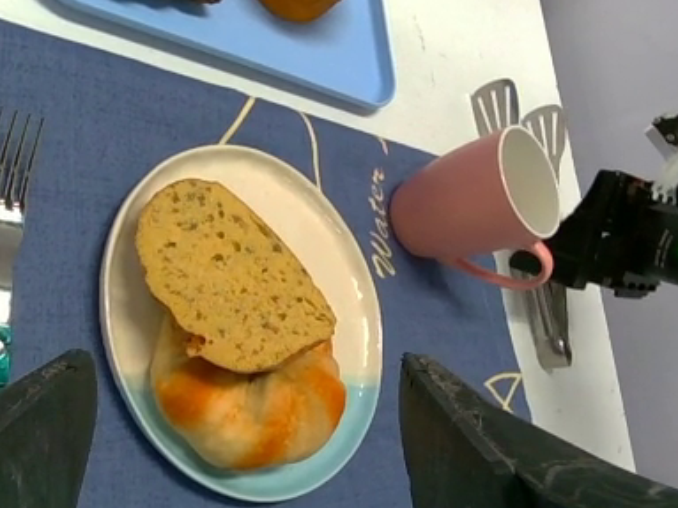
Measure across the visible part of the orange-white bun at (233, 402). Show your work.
True size ≈ 10.2 cm
Opposite edges: (153, 392), (342, 416)
Size in the image = √((342 − 153)² + (416 − 392)²) = 191 px
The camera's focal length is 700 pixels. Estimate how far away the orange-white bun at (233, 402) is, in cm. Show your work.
Depth = focal length × true size ÷ size in the image = 700 × 10.2 ÷ 191 = 37.4 cm
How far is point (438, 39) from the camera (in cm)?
65.0
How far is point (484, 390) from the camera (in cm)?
56.0
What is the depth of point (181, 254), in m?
0.344
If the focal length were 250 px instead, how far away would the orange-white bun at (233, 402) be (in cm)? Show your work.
Depth = focal length × true size ÷ size in the image = 250 × 10.2 ÷ 191 = 13.4 cm
